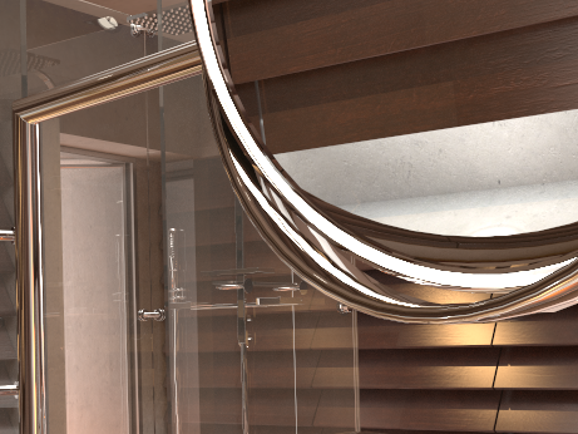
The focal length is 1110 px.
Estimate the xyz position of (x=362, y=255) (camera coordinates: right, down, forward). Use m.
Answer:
(0.02, 0.01, 0.34)

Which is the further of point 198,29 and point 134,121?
point 134,121

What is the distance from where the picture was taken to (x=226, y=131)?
0.35 metres

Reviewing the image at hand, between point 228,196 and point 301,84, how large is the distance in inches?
108

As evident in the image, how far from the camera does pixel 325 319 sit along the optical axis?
341cm

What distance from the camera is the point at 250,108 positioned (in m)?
0.34

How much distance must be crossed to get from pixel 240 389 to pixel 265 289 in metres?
0.31

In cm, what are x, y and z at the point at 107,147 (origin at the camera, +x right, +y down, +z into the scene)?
(-64, -24, 396)

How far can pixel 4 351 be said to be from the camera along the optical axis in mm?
2753

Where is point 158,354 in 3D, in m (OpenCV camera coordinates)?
(-0.48, 0.50, 4.03)

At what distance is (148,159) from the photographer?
4.12 metres

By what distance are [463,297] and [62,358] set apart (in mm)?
2043

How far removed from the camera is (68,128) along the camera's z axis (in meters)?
3.82

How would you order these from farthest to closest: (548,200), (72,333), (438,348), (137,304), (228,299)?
(438,348)
(137,304)
(72,333)
(228,299)
(548,200)

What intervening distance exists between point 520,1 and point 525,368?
4725mm

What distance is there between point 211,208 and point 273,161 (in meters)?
2.67

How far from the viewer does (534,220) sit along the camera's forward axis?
0.30m

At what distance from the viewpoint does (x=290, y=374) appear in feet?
10.6

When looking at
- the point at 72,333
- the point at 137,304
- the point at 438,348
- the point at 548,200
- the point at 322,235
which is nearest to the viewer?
the point at 548,200

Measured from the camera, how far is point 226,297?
3.02 m

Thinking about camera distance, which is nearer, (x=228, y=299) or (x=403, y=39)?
(x=403, y=39)

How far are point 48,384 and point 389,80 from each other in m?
3.47

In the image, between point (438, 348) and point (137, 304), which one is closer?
point (137, 304)
